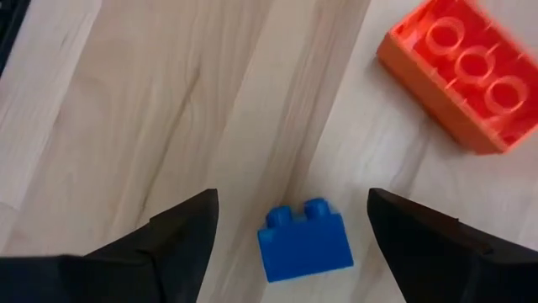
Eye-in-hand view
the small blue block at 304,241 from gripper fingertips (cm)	1.8
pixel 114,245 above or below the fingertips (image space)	below
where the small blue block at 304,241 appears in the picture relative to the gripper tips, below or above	below
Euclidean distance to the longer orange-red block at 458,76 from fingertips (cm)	8.0
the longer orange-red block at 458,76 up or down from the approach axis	up
